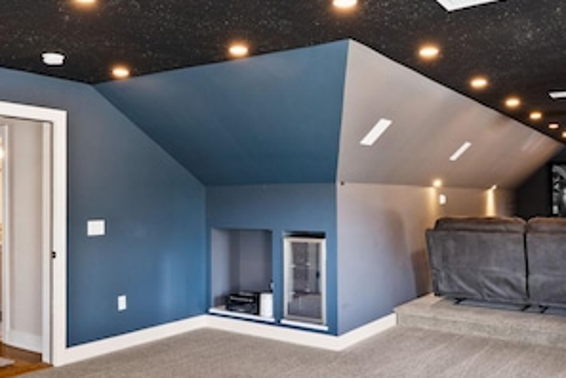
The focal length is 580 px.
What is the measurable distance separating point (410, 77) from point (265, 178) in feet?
6.09

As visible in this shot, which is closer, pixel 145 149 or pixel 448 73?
pixel 448 73

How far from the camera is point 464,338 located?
584 centimetres

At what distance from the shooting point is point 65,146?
5041mm

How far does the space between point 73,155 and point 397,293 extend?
12.4 ft

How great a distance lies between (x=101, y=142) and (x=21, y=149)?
0.93m

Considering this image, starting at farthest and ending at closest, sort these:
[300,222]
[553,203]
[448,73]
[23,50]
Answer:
[553,203]
[300,222]
[448,73]
[23,50]

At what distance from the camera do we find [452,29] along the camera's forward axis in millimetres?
3670

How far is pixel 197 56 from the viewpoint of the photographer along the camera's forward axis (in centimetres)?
429

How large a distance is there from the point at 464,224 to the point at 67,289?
416cm

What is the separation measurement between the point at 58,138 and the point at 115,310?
1674 mm

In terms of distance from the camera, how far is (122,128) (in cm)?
558

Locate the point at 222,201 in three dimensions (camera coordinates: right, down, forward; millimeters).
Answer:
(-668, 139, 6371)

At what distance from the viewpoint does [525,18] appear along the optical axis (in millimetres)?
3461

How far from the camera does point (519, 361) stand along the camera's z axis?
16.5 ft

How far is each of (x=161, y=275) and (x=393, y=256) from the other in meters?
2.58

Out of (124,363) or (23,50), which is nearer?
(23,50)

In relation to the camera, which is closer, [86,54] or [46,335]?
[86,54]

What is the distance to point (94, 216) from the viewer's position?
529cm

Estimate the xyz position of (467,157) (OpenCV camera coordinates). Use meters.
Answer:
(2.44, -0.41, 7.70)

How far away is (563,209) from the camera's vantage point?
11.1 meters

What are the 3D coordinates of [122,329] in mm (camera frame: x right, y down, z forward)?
(-1519, 1331, 5508)

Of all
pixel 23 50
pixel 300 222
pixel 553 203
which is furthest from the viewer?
pixel 553 203
